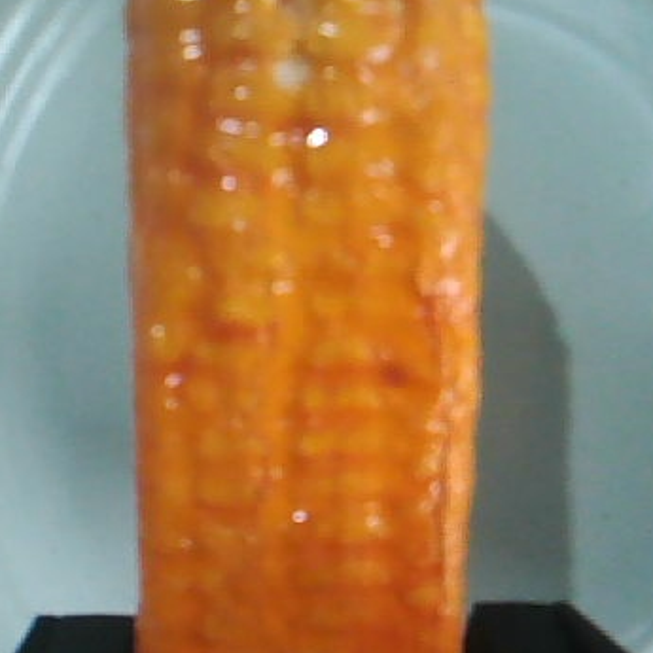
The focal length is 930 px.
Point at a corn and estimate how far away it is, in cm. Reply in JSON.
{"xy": [307, 127], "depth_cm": 8.4}
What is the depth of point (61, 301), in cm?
17.3
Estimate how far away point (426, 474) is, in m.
0.089
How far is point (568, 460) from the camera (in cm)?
15.1
